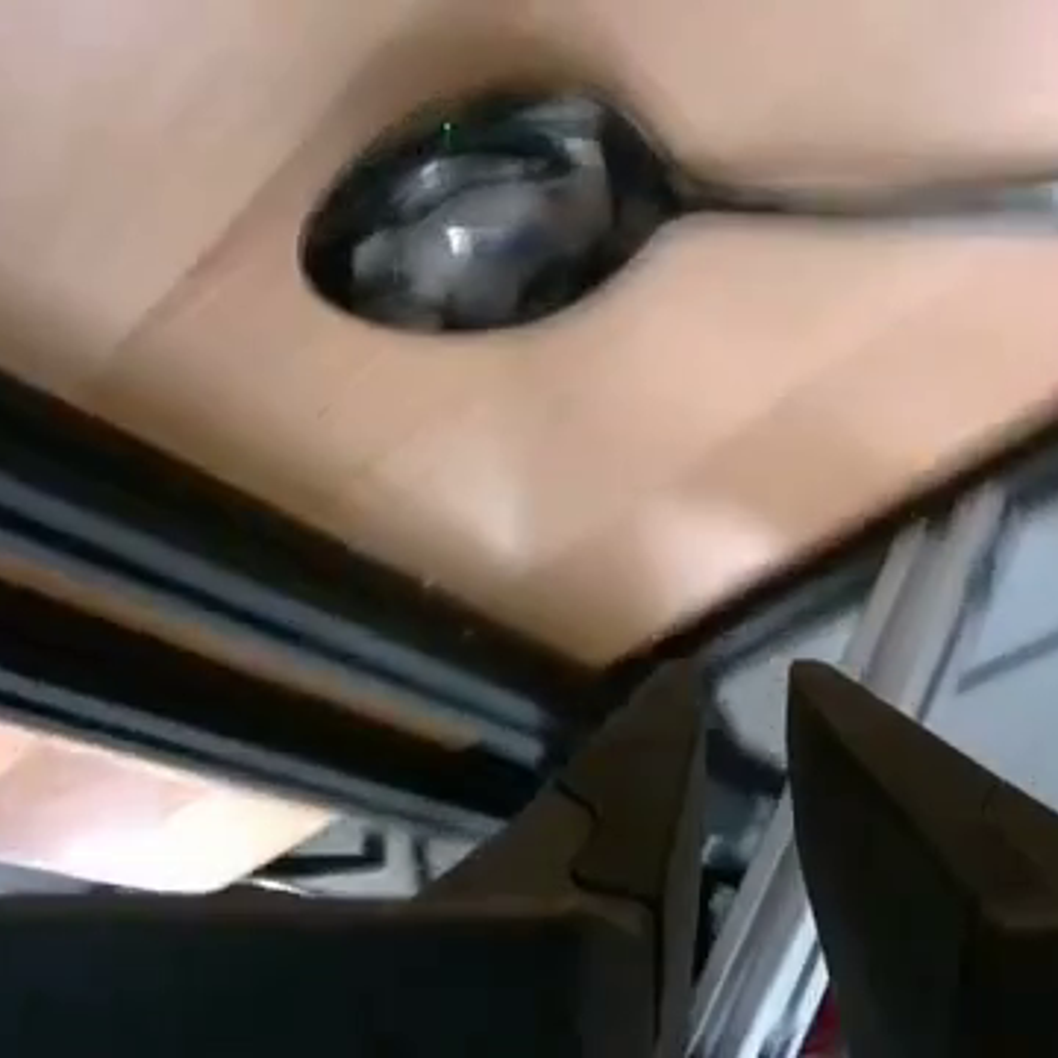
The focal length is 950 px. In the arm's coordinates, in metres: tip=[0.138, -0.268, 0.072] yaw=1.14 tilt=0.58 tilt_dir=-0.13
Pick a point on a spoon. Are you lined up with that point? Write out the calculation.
Spoon: at (498, 230)
Going straight down, the gripper lands at: (595, 244)
Gap right in the image ≈ -0.016 m
Gap up in the image ≈ 0.005 m
Image right, in the arm's axes = (cos(yaw), sin(yaw)) = (cos(1.14), sin(1.14)) = (0.418, 0.909)
Image up, in the arm's axes = (-sin(yaw), cos(yaw)) = (-0.909, 0.418)
Move = gap right × image right + gap up × image up = -0.016 × (0.418, 0.909) + 0.005 × (-0.909, 0.418) = (-0.011, -0.012) m
Goal = tip + move = (0.138, -0.268) + (-0.011, -0.012) = (0.127, -0.280) m
Length of the move = √((-0.011)² + (-0.012)²) = 0.016 m
Lined up (within 0.02 m)? 0.016 < 0.02, so yes
